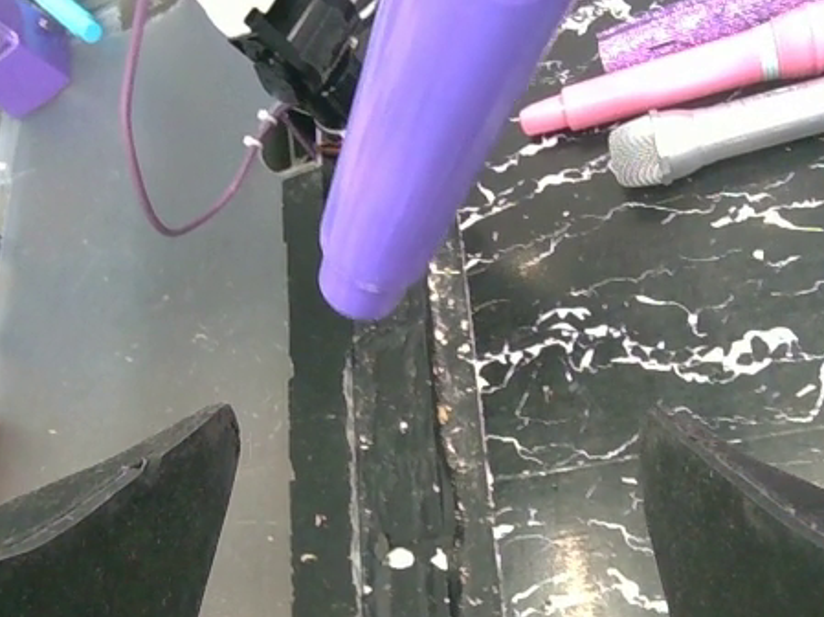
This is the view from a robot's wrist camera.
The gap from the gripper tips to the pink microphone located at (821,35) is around 0.43 m.
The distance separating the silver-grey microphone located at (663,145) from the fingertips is 0.36 m.
